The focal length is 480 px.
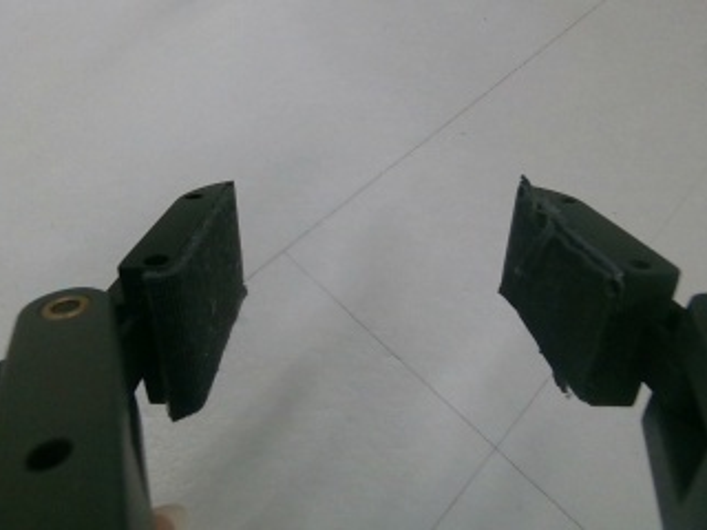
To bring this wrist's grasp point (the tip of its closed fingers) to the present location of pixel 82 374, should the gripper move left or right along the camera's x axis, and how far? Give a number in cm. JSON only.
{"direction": "left", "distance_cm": 3.8}

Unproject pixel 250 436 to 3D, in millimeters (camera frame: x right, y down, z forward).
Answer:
(-30, 49, 137)

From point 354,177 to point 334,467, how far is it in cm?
10.6

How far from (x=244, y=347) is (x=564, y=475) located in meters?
0.102

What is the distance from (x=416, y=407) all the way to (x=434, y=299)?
0.123 feet

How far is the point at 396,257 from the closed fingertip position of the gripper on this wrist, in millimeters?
65

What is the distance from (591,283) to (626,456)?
0.090 metres

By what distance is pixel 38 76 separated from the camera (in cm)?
20.2

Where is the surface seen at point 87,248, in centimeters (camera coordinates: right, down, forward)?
(-9.2, -0.6, 16.3)

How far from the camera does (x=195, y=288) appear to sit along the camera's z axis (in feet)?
0.271

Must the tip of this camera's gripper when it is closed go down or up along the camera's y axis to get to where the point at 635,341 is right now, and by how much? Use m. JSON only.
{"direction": "down", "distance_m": 0.017}

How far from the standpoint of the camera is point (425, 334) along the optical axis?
0.516 ft

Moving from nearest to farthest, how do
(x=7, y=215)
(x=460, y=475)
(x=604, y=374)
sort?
(x=604, y=374)
(x=460, y=475)
(x=7, y=215)

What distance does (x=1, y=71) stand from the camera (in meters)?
0.202

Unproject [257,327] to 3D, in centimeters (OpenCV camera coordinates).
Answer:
(-3.1, 2.0, 15.4)

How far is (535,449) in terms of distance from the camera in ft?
0.465

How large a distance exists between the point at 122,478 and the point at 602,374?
0.248 feet

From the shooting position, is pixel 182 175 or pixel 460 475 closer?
pixel 460 475

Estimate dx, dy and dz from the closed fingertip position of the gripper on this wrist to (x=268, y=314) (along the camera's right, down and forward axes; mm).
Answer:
(-30, 21, 48)

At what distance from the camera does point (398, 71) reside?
0.222 meters

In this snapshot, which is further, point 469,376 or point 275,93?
point 275,93

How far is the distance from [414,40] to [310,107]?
0.228ft

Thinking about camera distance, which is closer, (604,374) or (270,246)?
(604,374)

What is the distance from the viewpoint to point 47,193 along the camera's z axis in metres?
0.173

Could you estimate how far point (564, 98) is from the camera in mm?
222

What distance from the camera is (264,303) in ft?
0.519

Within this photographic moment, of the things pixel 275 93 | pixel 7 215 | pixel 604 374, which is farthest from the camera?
pixel 275 93
